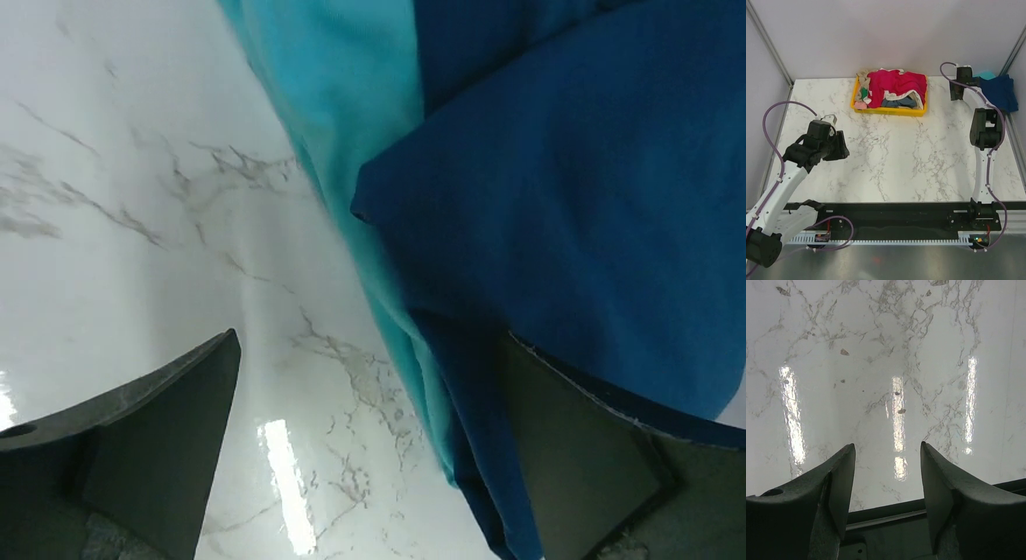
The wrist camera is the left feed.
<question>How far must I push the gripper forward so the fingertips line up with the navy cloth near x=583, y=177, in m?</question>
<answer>0.047 m.</answer>
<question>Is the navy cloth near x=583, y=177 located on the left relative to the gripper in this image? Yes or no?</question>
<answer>No.</answer>
